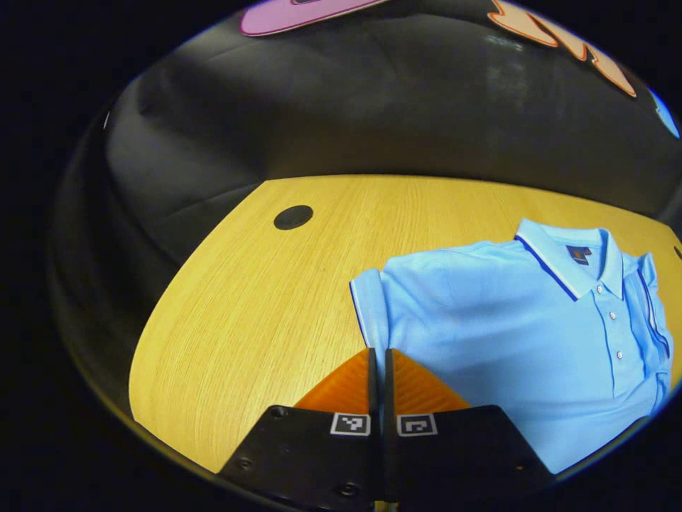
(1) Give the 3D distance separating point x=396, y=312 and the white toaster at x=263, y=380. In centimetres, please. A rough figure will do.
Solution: I can't find the white toaster in this picture.
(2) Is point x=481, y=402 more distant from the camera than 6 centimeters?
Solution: yes
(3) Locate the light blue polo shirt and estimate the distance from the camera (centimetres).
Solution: x=526, y=335, 12 centimeters
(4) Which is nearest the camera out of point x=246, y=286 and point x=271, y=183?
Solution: point x=246, y=286
